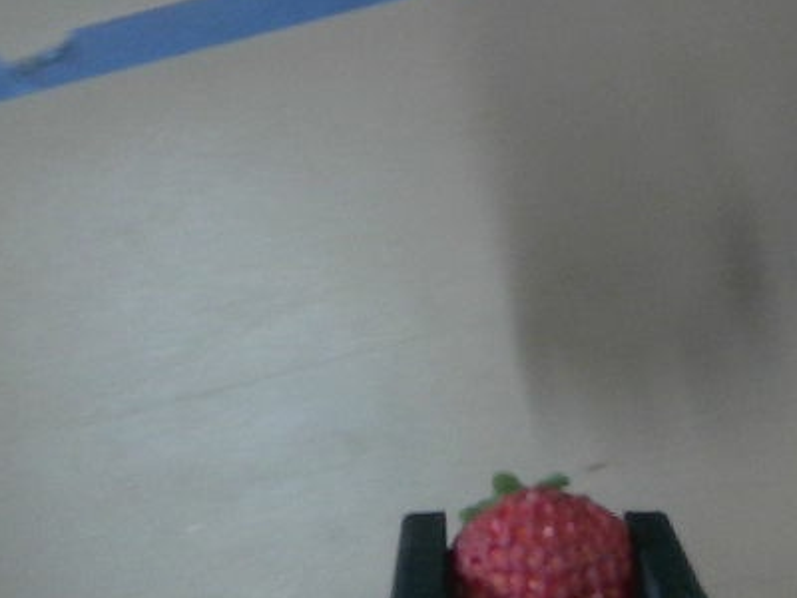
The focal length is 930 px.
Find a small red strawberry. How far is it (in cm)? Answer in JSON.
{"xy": [544, 575], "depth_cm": 13.2}
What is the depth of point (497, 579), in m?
0.13
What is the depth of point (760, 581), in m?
0.20
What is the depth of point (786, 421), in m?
0.19
